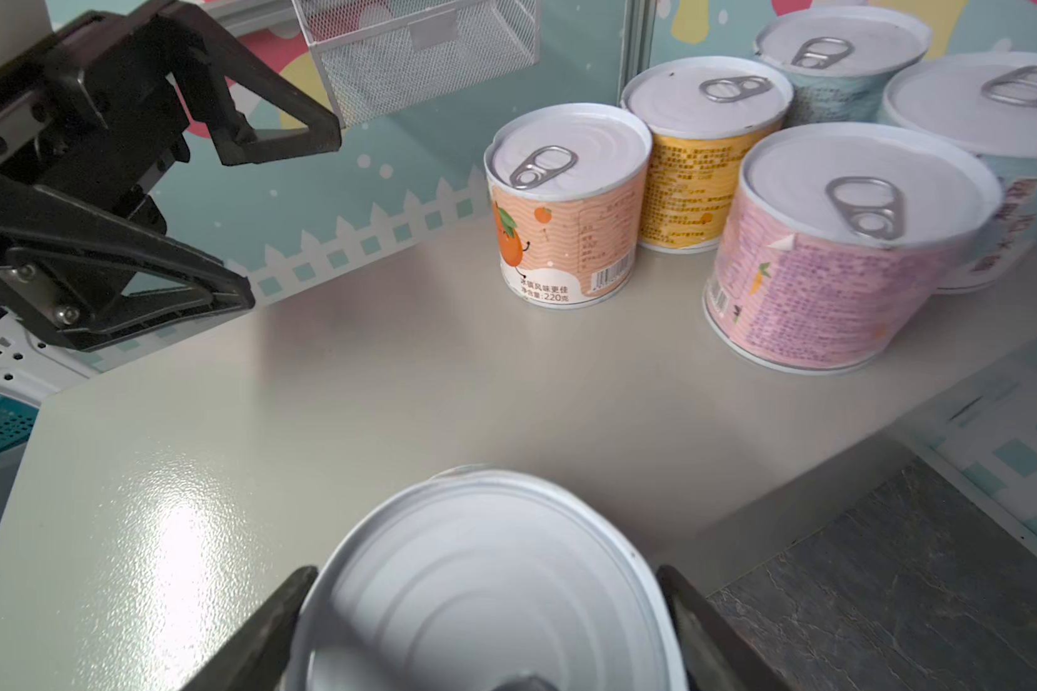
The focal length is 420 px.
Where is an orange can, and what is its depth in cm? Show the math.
Position in the image: (564, 160)
Opposite edges: (492, 205), (641, 205)
Size in the image = 641 − 492 = 149 px
Real size ≈ 6.6 cm
Distance from the camera = focal length × real size / size in the image = 420 × 6.6 / 149 = 18.6 cm
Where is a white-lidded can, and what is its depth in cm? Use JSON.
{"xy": [839, 50], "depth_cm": 20.7}
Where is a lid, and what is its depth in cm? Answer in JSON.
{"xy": [697, 97], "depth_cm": 20.5}
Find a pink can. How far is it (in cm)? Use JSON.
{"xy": [864, 204], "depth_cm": 14.3}
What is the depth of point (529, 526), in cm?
8.5
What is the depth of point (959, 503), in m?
0.447
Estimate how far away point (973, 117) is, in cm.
16.2
